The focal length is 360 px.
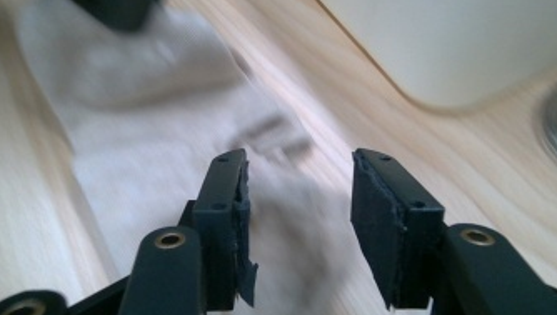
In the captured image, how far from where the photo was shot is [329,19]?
0.674ft

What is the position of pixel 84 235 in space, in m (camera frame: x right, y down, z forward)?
(-0.075, 0.030, 0.138)

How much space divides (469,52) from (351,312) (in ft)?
0.34

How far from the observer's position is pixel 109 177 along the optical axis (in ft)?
0.48

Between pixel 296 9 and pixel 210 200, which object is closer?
pixel 210 200

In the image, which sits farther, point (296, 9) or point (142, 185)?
point (296, 9)

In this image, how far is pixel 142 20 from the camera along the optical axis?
0.394 feet

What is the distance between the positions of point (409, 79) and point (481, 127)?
0.04m

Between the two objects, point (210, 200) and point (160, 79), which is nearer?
point (210, 200)

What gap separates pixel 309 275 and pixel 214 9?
157mm

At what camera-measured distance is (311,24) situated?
203 mm

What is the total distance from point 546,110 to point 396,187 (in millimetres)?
150

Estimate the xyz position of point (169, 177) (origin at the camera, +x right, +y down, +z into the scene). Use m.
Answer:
(-0.043, 0.008, 0.141)

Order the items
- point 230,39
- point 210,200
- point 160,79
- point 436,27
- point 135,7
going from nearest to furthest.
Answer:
point 210,200 → point 135,7 → point 436,27 → point 160,79 → point 230,39

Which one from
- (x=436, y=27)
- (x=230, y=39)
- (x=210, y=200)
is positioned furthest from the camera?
(x=230, y=39)

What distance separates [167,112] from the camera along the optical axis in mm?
162

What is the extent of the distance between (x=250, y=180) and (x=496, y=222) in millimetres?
100

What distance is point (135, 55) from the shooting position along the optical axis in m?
0.15

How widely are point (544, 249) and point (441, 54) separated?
3.36 inches

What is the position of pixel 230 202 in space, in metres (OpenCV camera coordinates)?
(-0.009, 0.009, 0.069)

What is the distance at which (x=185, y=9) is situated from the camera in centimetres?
20.7

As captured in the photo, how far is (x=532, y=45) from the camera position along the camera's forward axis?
0.14 metres

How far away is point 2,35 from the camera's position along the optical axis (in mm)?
193
